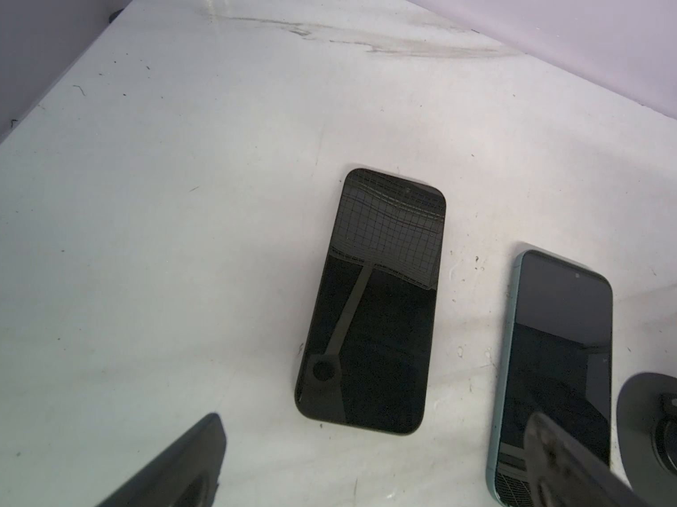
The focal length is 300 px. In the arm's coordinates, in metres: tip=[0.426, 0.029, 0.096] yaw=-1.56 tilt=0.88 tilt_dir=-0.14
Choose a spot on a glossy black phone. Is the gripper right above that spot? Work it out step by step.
Glossy black phone: at (370, 300)
Where the gripper would land: (350, 420)
Error right in the picture: about 0.011 m
Error up in the picture: about 0.062 m
Picture right, in the arm's axes = (cos(yaw), sin(yaw)) = (cos(-1.56), sin(-1.56)) = (0.011, -1.000)
Picture up, in the arm's axes = (-sin(yaw), cos(yaw)) = (1.000, 0.011)
Move = error right * picture right + error up * picture up = 0.011 * (0.011, -1.000) + 0.062 * (1.000, 0.011) = (0.062, -0.010) m
Goal = tip + move = (0.426, 0.029) + (0.062, -0.010) = (0.488, 0.019) m
Distance to move = sqrt(0.062^2 + (-0.010)^2) = 0.063 m
Lined up (within 0.02 m)? 0.063 >= 0.02, so no
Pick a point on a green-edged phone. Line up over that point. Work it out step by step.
Green-edged phone: at (559, 359)
Where the gripper would land: (350, 420)
Error right in the picture: about 0.134 m
Error up in the picture: about 0.031 m
Picture right, in the arm's axes = (cos(yaw), sin(yaw)) = (cos(-1.56), sin(-1.56)) = (0.011, -1.000)
Picture up, in the arm's axes = (-sin(yaw), cos(yaw)) = (1.000, 0.011)
Move = error right * picture right + error up * picture up = 0.134 * (0.011, -1.000) + 0.031 * (1.000, 0.011) = (0.032, -0.134) m
Goal = tip + move = (0.426, 0.029) + (0.032, -0.134) = (0.458, -0.105) m
Distance to move = sqrt(0.032^2 + (-0.134)^2) = 0.138 m
Lined up before moving (within 0.02 m)? 0.138 >= 0.02, so no
